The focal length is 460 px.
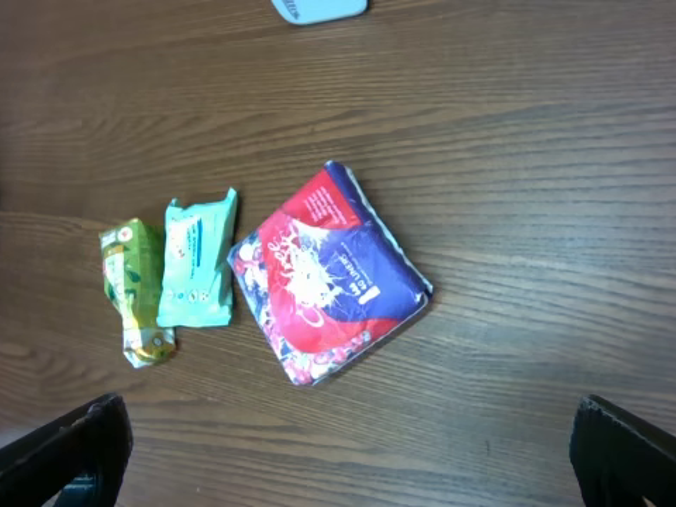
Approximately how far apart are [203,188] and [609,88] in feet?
1.220

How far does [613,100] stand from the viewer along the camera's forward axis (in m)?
0.328

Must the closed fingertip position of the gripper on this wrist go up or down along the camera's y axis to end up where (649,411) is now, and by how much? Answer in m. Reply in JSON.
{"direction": "down", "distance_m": 0.071}

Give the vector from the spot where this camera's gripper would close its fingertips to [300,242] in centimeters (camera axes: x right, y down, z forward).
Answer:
(-3.0, -4.3, 25.7)

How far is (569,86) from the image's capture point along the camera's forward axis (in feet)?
1.120

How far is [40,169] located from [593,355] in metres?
0.648

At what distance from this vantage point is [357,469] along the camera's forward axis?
14.60 inches

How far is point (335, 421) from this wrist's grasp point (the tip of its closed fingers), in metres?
0.307

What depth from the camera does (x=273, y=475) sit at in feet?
1.312

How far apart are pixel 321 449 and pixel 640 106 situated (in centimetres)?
36.2

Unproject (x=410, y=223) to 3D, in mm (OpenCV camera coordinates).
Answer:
(60, -25, 379)

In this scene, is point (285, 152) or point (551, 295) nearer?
point (551, 295)

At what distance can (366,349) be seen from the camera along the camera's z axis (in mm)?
380

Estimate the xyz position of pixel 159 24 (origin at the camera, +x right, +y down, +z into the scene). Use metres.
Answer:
(-0.208, -0.268, 0.534)

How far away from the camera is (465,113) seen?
1.219ft

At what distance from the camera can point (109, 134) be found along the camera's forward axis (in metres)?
0.543

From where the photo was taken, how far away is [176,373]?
45.7cm

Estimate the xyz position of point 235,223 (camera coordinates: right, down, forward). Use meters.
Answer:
(-0.100, -0.030, 0.451)

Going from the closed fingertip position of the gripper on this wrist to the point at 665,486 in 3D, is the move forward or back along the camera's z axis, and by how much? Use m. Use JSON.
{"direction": "back", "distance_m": 0.029}

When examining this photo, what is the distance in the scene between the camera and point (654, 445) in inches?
2.70

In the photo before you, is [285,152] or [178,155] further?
[178,155]

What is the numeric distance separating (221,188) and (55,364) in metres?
0.291

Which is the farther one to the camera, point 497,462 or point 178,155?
point 178,155

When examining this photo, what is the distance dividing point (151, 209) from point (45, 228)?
0.569ft

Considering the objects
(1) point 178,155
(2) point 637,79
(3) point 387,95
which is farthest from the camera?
(1) point 178,155

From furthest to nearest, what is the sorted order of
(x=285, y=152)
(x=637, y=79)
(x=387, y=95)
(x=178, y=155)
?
(x=178, y=155)
(x=285, y=152)
(x=387, y=95)
(x=637, y=79)
